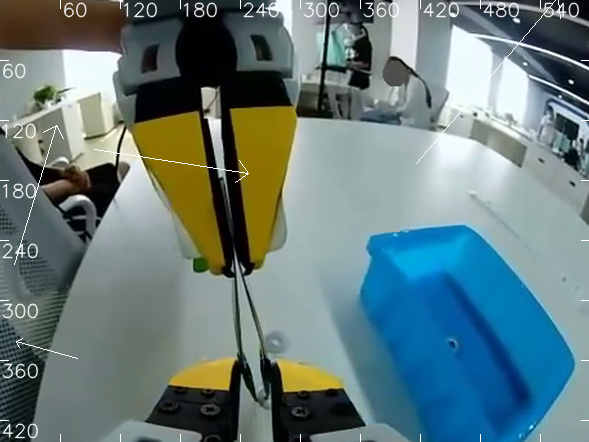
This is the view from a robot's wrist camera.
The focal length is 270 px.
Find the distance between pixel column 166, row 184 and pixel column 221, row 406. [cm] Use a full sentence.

The 3D distance between pixel column 166, row 184 and pixel column 221, row 406 comes to 6.7 cm.

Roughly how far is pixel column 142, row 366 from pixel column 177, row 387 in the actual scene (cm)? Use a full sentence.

The actual distance between pixel column 142, row 366 and pixel column 177, row 387 is close to 9.2 cm.

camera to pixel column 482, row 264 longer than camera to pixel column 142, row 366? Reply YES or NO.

YES

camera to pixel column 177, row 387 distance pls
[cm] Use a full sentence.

The camera is separated from pixel column 177, row 387 by 7.1 cm.

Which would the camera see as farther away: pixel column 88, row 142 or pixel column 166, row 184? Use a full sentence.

Of pixel column 88, row 142 and pixel column 166, row 184, the more remote from the camera is pixel column 88, row 142.

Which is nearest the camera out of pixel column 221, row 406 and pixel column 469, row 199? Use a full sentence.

In this photo, of pixel column 221, row 406 and pixel column 469, row 199, the one closer to the camera is pixel column 221, row 406.

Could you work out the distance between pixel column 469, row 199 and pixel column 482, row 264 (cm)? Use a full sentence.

The straight-line distance between pixel column 469, row 199 and pixel column 482, row 264 is 25.2 cm.

